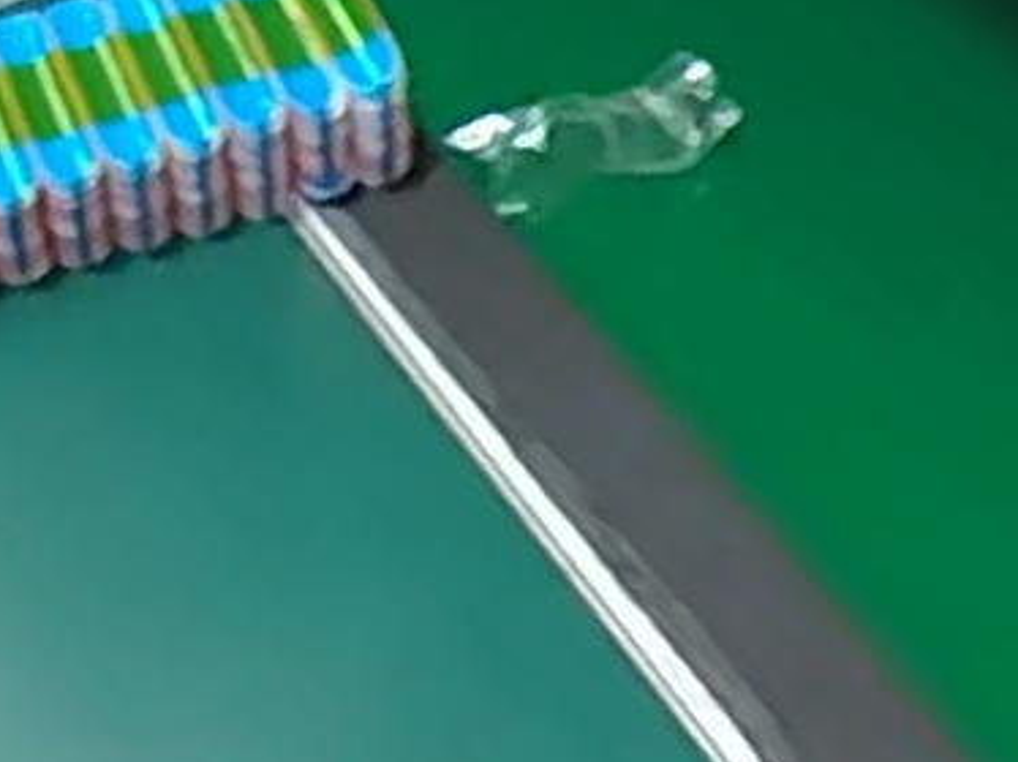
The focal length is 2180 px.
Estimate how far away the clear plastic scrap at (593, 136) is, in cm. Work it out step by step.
Edge pixels: (476, 178), (733, 98)
Real size ≈ 6.7 cm
Size in pixels = √((733 − 476)² + (178 − 98)²) = 269 px
Depth = focal length × real size / size in pixels = 2180 × 6.7 / 269 = 54.3 cm
